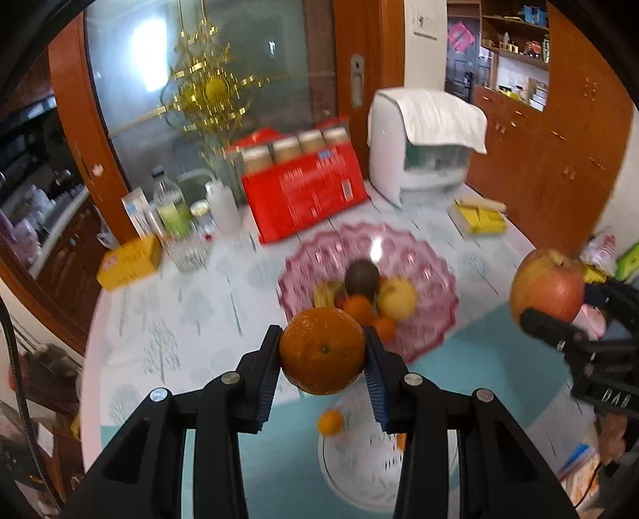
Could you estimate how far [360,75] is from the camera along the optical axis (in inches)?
18.86

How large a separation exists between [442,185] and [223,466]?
660 mm

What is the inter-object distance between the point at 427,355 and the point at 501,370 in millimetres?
146

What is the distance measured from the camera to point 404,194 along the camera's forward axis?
1.833 ft

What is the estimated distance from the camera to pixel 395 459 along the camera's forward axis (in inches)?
9.62

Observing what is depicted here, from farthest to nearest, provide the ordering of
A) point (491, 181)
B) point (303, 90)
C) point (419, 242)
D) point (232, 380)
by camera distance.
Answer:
point (491, 181) → point (303, 90) → point (419, 242) → point (232, 380)

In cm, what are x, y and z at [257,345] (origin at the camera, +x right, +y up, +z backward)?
(-9.8, -12.0, -37.5)

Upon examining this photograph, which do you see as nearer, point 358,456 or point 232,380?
point 232,380

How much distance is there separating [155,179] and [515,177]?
89.29 inches

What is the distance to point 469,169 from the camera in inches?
74.81

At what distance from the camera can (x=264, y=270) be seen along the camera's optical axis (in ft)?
1.577

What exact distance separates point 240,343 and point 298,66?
0.632 m

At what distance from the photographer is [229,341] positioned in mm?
381

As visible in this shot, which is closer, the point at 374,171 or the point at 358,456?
the point at 358,456

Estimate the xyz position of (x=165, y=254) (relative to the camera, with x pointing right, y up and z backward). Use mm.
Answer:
(-387, 42, -539)

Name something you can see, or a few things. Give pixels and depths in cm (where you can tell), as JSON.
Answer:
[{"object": "round orange tangerine", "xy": [322, 350], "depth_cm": 9.4}, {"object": "scalloped pink glass fruit bowl", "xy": [431, 280]}, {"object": "round table", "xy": [167, 343], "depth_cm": 37.5}]

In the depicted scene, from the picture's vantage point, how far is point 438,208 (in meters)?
0.595

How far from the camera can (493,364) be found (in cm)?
31.4
